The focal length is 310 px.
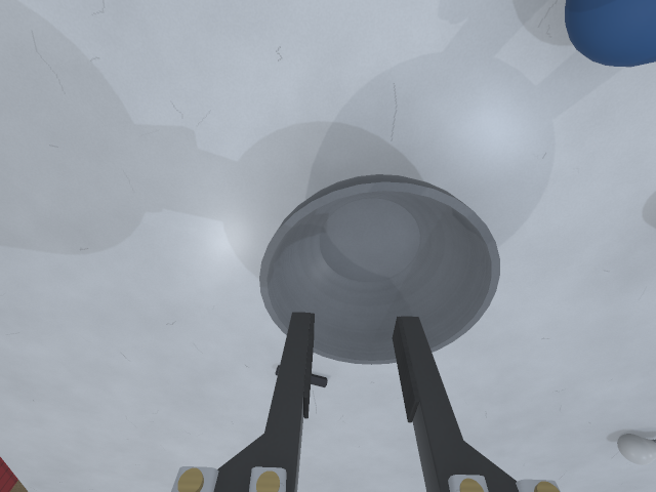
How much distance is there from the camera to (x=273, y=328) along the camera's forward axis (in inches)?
7.63

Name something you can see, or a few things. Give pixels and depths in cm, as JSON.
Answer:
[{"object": "bowl", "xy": [379, 265], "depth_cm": 15.9}, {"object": "bulb", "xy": [637, 449], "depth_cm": 23.9}]

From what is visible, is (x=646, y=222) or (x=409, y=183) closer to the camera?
(x=409, y=183)

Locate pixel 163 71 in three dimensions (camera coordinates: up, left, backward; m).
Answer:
(0.065, 0.061, -0.116)

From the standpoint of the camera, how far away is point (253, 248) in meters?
0.160

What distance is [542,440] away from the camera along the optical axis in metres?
0.263

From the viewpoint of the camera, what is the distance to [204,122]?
0.126 m

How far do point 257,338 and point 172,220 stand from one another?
0.299 ft

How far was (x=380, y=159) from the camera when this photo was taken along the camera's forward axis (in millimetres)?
133

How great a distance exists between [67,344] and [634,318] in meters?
0.354

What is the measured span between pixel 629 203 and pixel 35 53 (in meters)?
0.250

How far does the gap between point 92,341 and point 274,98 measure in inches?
7.84

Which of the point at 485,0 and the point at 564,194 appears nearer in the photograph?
the point at 485,0

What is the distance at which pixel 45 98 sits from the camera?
0.402 ft

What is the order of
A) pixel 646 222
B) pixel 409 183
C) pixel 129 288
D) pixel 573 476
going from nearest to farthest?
pixel 409 183 < pixel 646 222 < pixel 129 288 < pixel 573 476

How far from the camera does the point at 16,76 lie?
118mm

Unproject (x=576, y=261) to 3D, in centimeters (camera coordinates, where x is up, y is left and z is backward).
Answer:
(-0.8, -12.7, -16.0)

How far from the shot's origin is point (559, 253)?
0.516ft
